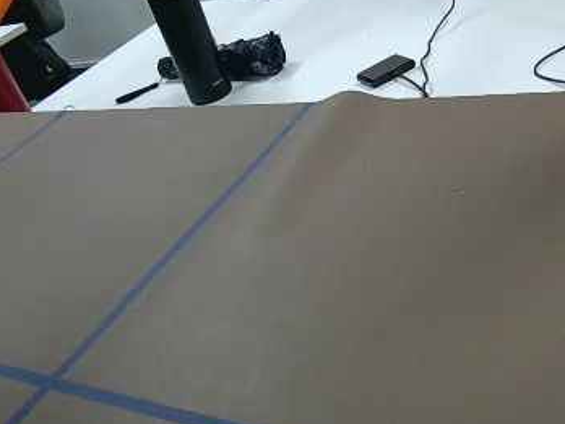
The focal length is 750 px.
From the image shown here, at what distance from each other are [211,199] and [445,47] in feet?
1.745

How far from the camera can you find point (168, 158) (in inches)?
31.59

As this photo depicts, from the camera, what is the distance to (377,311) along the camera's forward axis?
19.47 inches

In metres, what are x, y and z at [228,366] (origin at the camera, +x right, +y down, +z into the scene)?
(-0.036, 0.102, 0.502)

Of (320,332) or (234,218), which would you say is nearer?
(320,332)

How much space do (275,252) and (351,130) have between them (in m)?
0.181

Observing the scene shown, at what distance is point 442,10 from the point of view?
3.935 ft

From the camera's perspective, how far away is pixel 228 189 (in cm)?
70.4

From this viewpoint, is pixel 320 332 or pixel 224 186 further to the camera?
pixel 224 186

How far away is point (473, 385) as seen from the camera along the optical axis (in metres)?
0.416

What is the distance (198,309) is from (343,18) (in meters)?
0.874

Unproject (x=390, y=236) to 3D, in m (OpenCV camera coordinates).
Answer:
(0.081, 0.018, 0.559)

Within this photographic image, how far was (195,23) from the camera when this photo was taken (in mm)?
1130

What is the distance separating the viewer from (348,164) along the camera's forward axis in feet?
2.184

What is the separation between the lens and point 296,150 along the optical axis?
0.723 meters

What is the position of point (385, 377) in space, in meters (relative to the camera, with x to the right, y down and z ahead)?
(0.062, 0.099, 0.445)

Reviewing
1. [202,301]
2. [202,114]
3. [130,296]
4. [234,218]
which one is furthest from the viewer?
[202,114]

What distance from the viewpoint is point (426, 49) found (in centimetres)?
109.1

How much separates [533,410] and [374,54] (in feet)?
2.705

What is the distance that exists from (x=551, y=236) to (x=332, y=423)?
19.7 centimetres

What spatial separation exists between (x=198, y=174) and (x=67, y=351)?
23.6cm

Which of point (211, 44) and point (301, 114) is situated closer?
point (301, 114)

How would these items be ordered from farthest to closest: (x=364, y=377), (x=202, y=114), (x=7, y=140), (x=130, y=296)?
(x=7, y=140)
(x=202, y=114)
(x=130, y=296)
(x=364, y=377)
